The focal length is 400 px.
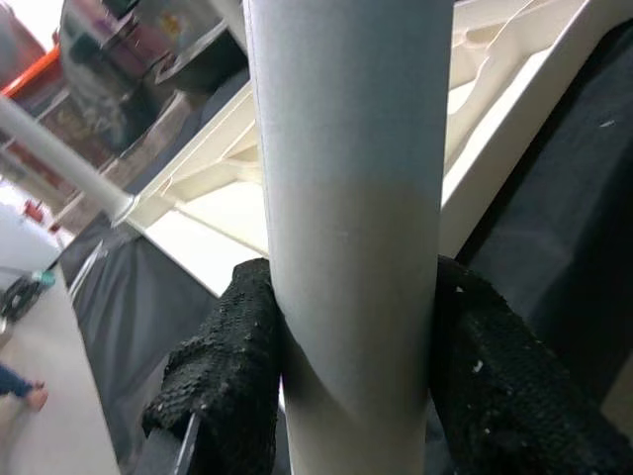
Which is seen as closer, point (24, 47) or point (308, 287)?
point (308, 287)

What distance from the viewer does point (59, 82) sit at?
36.99 inches

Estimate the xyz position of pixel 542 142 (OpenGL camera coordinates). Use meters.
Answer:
(0.114, 0.049, -0.205)

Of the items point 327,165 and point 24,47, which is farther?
point 24,47

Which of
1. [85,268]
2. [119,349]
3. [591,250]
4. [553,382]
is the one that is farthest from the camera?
[85,268]

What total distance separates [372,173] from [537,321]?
12.1cm

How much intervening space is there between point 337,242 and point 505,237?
0.142m

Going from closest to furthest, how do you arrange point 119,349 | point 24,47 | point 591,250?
1. point 591,250
2. point 119,349
3. point 24,47

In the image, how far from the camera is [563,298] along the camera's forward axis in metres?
0.150

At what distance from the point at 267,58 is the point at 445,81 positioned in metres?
0.029

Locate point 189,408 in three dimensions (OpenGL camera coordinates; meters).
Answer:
(-0.018, -0.023, -0.054)

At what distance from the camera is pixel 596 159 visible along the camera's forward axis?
180 millimetres

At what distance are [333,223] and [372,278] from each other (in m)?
0.011

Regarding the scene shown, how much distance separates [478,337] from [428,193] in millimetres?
24

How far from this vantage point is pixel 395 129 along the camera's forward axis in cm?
6.1

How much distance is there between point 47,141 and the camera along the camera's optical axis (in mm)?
459

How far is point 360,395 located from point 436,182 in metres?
0.040

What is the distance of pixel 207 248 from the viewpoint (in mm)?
332

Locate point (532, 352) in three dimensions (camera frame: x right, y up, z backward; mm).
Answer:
(31, -17, -59)

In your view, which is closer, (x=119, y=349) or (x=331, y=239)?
(x=331, y=239)

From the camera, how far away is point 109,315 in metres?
0.417

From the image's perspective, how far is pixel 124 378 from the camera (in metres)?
0.316

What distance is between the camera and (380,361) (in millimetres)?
71
